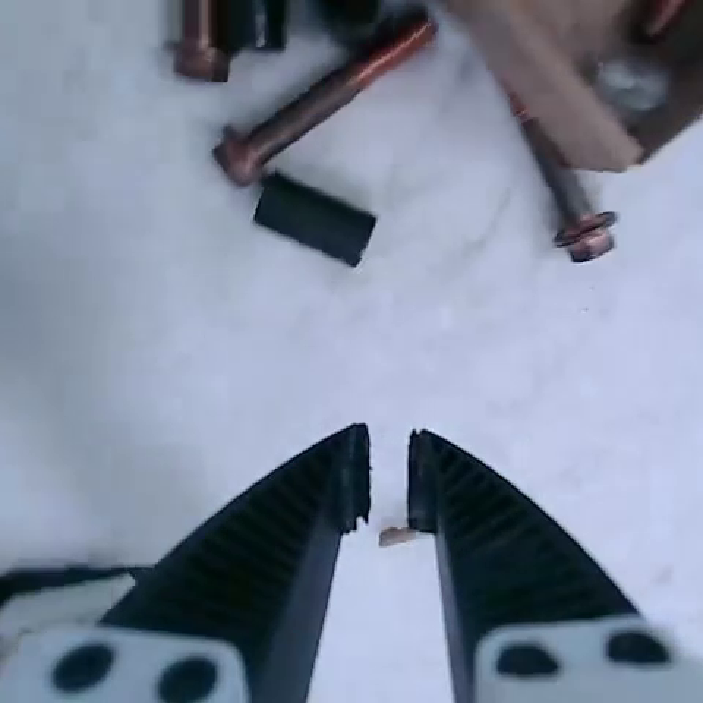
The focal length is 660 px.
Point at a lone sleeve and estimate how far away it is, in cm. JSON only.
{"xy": [314, 220], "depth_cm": 19.7}
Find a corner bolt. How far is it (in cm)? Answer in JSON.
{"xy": [561, 177], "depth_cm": 20.2}
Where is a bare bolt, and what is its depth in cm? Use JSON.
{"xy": [320, 95], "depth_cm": 18.5}
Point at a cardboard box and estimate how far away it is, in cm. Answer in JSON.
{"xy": [552, 95], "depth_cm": 16.3}
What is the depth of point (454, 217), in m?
0.209
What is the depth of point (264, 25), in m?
0.177
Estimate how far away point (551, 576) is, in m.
0.092
